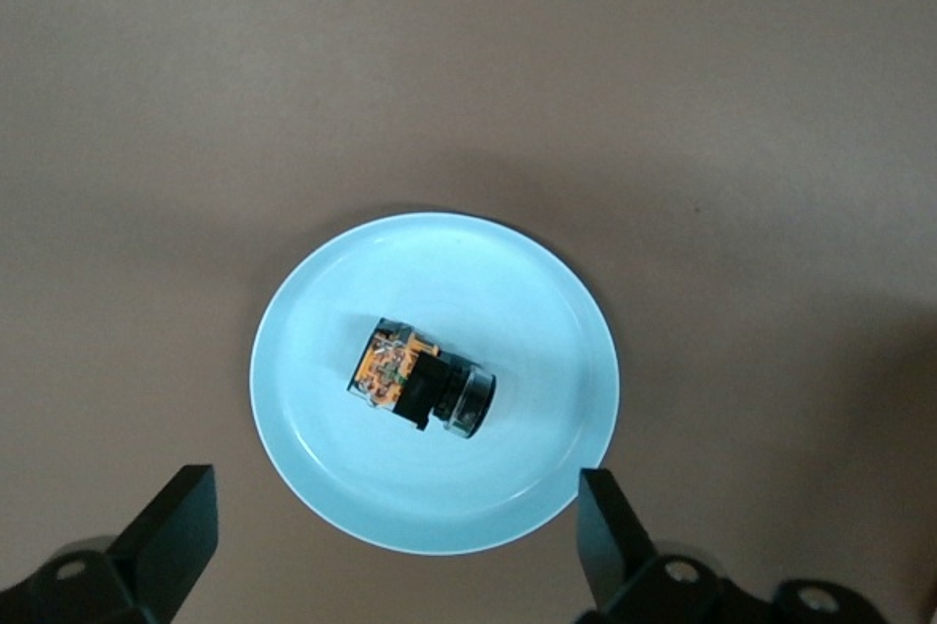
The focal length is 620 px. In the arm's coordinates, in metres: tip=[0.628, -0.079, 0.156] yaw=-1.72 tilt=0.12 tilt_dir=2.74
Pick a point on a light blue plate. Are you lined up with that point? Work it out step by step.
Light blue plate: at (526, 292)
Going straight down, the gripper lands at: (423, 329)
Gap right in the picture ≈ 0.052 m
Gap up in the picture ≈ 0.019 m
Picture right, in the arm's axes = (cos(yaw), sin(yaw)) = (cos(-1.72), sin(-1.72)) = (-0.149, -0.989)
Picture up, in the arm's axes = (-sin(yaw), cos(yaw)) = (0.989, -0.149)
Move = gap right · picture right + gap up · picture up = 0.052 · (-0.149, -0.989) + 0.019 · (0.989, -0.149) = (0.011, -0.054) m
Goal = tip + move = (0.628, -0.079) + (0.011, -0.054) = (0.639, -0.133) m
Distance to move = √(0.011² + (-0.054)²) = 0.055 m
Lined up (within 0.02 m)? 0.055 ≥ 0.02, so no
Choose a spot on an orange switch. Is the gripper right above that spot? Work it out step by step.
Orange switch: at (421, 380)
Going straight down, the gripper lands at: (423, 329)
Gap right in the picture ≈ 0.000 m
Gap up in the picture ≈ -0.018 m
Picture right, in the arm's axes = (cos(yaw), sin(yaw)) = (cos(-1.72), sin(-1.72)) = (-0.149, -0.989)
Picture up, in the arm's axes = (-sin(yaw), cos(yaw)) = (0.989, -0.149)
Move = gap right · picture right + gap up · picture up = 0.000 · (-0.149, -0.989) + (-0.018) · (0.989, -0.149) = (-0.018, 0.003) m
Goal = tip + move = (0.628, -0.079) + (-0.018, 0.003) = (0.610, -0.076) m
Distance to move = √((-0.018)² + 0.003²) = 0.018 m
Lined up (within 0.02 m)? 0.018 < 0.02, so yes
